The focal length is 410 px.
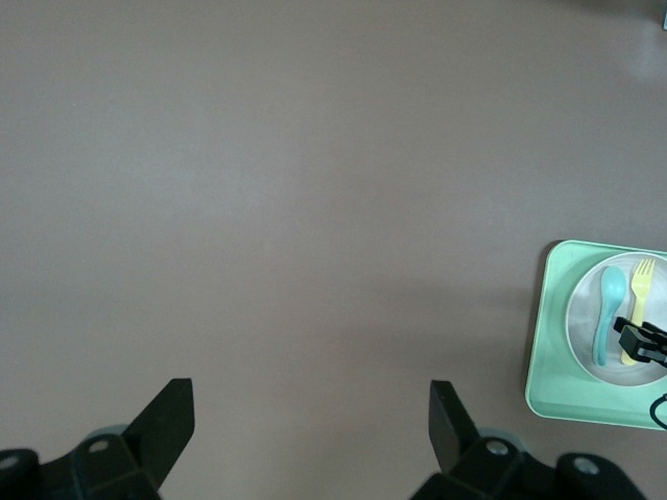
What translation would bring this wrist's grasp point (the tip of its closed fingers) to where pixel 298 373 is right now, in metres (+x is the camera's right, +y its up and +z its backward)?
(-0.045, -0.110, -0.421)

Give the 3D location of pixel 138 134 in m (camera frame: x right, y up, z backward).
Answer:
(-0.279, 0.168, -0.564)

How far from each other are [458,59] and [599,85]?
208 millimetres

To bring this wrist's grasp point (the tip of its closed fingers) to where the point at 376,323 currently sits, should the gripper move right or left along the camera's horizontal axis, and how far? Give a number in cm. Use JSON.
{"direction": "right", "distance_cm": 6.8}

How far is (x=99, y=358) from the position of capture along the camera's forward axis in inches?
22.69

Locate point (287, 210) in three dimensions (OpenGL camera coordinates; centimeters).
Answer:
(-7.0, 6.2, -57.2)

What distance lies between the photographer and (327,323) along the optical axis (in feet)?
1.909

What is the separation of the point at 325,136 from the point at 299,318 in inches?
10.23

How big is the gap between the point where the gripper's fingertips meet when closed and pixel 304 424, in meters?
0.466

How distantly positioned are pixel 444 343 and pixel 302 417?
0.766 ft

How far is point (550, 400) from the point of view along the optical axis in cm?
59.5

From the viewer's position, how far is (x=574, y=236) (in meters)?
0.583

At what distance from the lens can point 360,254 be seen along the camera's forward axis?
22.71 inches

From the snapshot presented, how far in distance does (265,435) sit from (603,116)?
67.4 cm

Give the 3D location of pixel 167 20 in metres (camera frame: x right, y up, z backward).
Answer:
(-0.234, 0.324, -0.553)

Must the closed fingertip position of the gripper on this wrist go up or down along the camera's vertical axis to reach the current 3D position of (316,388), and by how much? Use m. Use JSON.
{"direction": "down", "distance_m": 0.132}

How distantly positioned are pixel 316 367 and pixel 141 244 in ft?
1.001

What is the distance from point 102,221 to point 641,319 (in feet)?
2.577

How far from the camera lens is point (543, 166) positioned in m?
0.576

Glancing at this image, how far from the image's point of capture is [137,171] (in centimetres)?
56.7

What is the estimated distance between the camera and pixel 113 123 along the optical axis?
56.2 centimetres

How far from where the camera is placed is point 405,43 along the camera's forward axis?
56.2 centimetres
